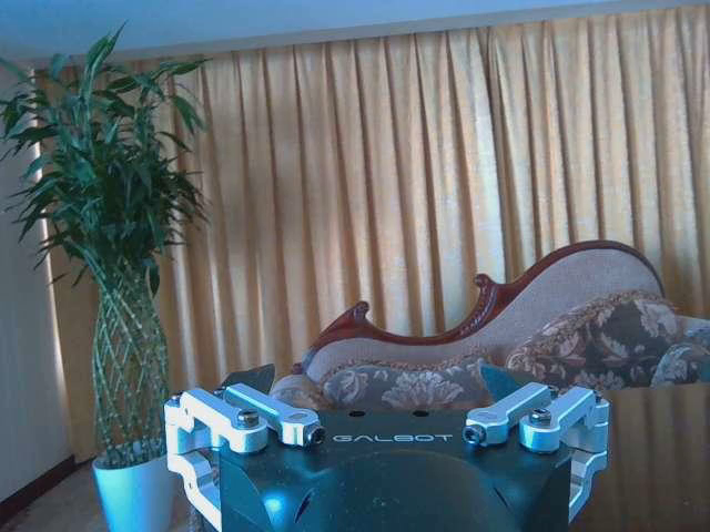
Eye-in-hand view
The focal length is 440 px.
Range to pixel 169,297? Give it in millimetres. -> roughly 2560 millimetres
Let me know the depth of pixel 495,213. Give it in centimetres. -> roughly 245.1 centimetres
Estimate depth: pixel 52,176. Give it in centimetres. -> roughly 171.7 centimetres
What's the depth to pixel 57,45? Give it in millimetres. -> roughly 2161 millimetres
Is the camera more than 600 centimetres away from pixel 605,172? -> no
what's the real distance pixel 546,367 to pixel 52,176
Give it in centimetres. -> roughly 207.0 centimetres
